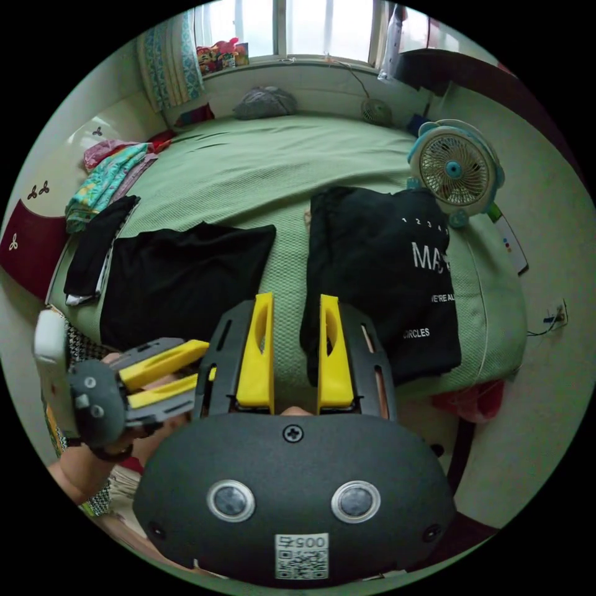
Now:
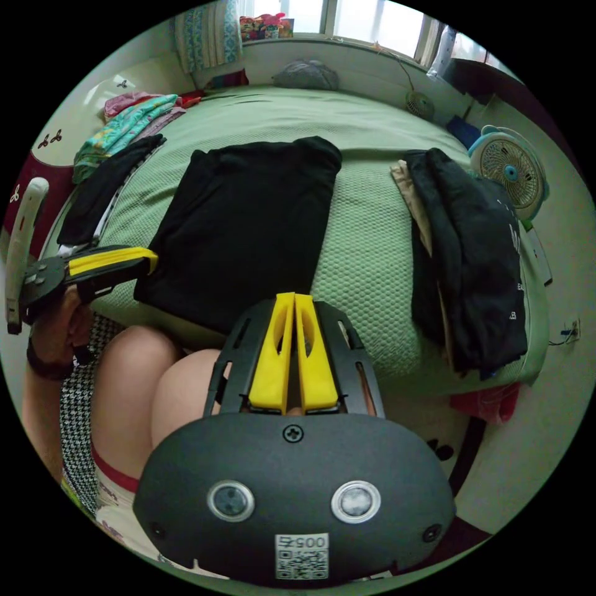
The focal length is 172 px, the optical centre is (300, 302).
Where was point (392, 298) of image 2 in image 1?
[283, 332]
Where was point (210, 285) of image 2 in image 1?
[174, 331]
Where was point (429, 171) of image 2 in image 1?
[324, 213]
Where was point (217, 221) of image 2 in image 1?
[175, 286]
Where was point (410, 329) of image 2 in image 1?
[300, 353]
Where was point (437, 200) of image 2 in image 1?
[321, 245]
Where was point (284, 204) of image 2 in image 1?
[214, 269]
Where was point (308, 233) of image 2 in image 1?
[228, 291]
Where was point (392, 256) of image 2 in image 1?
[288, 298]
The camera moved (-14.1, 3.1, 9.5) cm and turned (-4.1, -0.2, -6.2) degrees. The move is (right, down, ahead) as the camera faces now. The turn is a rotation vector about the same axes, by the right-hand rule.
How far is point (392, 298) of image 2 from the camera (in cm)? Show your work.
Same point in image 1: (283, 332)
Lens distortion: too large to triangulate
Estimated depth ≈ 19.1 cm
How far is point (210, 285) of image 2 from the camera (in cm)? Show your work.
Same point in image 1: (174, 331)
Lens distortion: too large to triangulate
Estimated depth ≈ 19.0 cm
